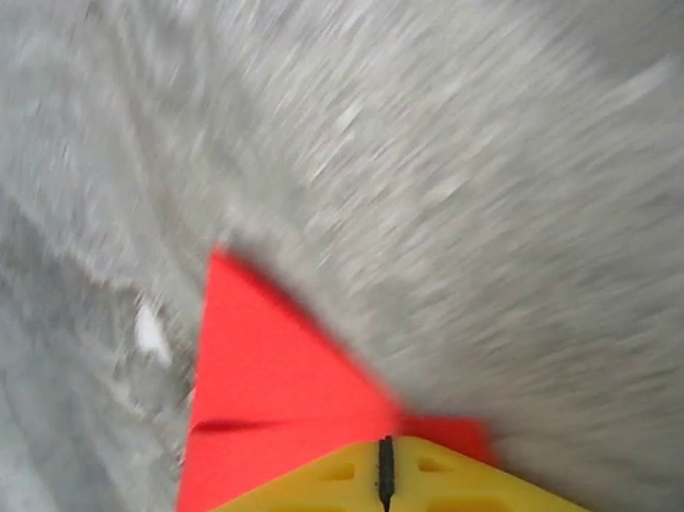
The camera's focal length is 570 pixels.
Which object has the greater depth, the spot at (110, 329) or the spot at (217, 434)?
the spot at (110, 329)
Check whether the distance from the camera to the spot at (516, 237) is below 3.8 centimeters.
no
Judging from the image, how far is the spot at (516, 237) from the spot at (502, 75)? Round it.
2 centimeters
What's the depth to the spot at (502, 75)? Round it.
7 centimeters
